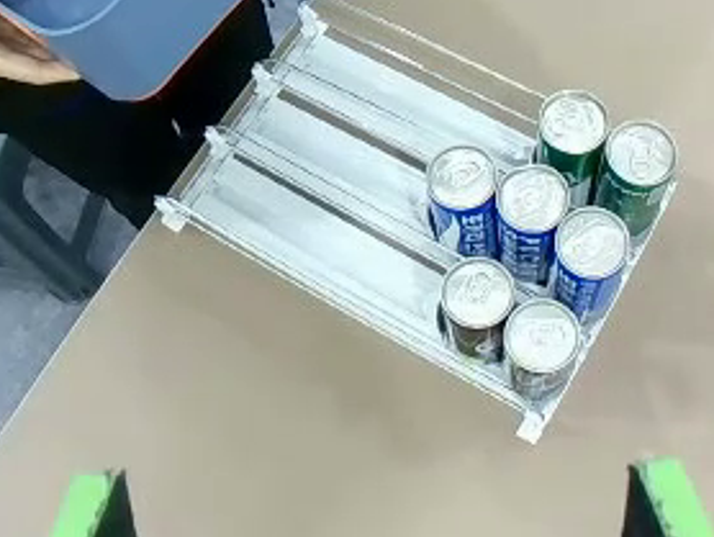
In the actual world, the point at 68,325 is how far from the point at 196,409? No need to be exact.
44 in
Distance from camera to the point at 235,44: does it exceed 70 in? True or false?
False
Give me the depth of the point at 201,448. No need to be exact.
30 in
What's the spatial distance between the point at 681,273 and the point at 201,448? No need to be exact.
17 in
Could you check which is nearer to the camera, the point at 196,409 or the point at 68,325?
The point at 196,409
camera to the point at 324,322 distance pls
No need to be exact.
30 in
